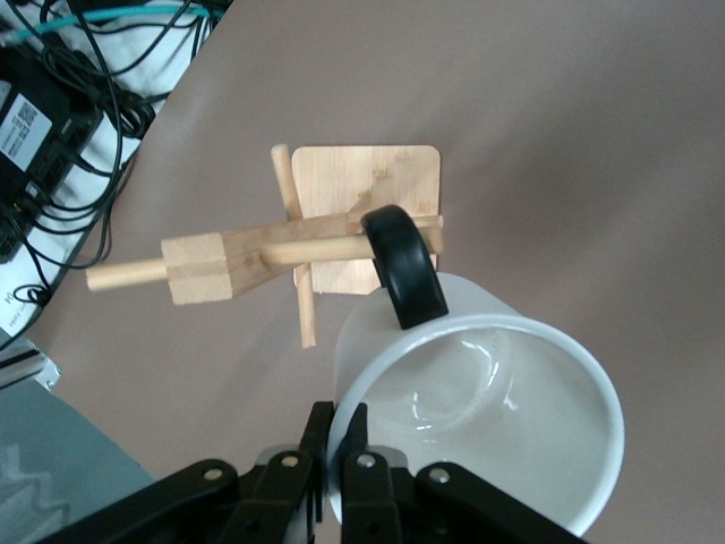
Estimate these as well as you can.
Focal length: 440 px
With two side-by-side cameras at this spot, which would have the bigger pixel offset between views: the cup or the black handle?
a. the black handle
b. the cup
a
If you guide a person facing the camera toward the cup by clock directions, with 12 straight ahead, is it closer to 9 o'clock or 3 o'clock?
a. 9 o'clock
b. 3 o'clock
a
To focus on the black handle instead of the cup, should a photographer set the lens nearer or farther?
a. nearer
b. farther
a
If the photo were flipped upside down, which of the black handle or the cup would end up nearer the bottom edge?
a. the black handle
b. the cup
a
